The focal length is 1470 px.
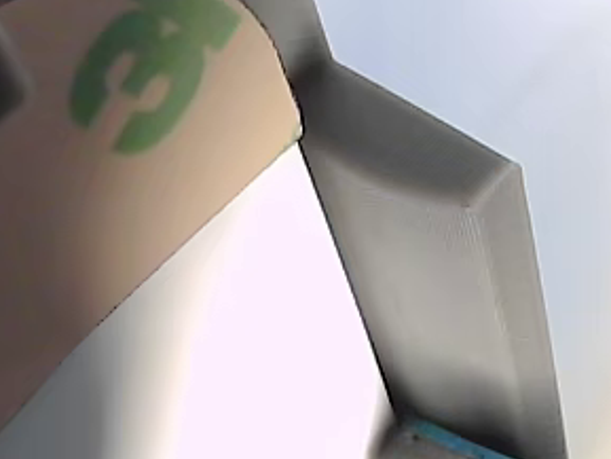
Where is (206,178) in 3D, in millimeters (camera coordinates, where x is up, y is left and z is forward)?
(4, 8, 113)

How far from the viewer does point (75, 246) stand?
0.105 meters

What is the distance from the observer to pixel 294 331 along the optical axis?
0.436ft

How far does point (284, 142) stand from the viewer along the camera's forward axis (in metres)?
0.118

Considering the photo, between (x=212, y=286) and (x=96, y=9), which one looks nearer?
(x=96, y=9)

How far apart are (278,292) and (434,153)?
20mm

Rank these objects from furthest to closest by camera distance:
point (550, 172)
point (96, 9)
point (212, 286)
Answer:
point (550, 172), point (212, 286), point (96, 9)

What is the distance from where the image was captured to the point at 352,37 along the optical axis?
10.80 inches

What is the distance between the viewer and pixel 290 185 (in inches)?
4.83

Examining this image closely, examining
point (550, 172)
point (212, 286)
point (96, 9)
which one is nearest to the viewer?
point (96, 9)

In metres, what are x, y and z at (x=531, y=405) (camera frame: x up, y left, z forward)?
(-0.017, -0.022, 0.140)

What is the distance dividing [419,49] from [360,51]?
1.8cm

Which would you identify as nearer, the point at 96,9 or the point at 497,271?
the point at 96,9

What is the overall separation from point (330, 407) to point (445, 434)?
0.012 meters

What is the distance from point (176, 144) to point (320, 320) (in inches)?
1.29

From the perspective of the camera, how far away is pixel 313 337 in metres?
0.136

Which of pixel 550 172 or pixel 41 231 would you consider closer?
pixel 41 231

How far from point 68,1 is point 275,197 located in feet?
0.111

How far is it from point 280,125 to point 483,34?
196 millimetres

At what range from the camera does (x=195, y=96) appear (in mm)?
107

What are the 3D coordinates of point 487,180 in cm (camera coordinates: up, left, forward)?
(0.4, -1.4, 11.5)

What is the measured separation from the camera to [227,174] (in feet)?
0.375

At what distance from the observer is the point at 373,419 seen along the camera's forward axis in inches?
5.92
